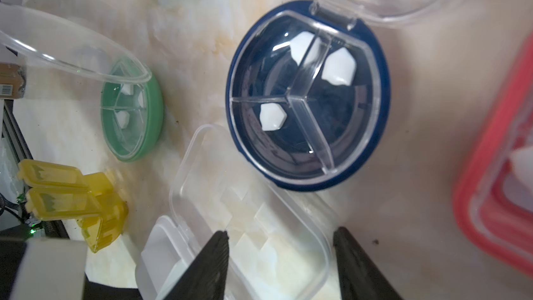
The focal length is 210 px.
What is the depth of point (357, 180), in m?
0.10
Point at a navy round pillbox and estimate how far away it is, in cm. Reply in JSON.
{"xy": [309, 96], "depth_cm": 9.6}
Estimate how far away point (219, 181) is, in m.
0.14
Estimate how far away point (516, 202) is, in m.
0.06
